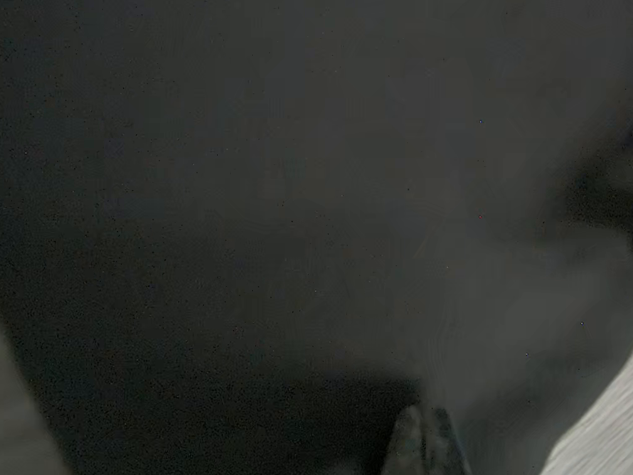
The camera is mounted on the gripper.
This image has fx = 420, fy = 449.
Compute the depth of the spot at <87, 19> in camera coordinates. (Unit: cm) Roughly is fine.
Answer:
7 cm
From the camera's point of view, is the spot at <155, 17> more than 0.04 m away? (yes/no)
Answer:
yes
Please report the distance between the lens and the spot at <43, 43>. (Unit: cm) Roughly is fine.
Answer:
7 cm
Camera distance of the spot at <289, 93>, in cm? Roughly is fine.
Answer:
8 cm
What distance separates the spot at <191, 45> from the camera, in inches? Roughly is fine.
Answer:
3 in
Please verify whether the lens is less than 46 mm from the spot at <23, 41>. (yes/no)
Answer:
no
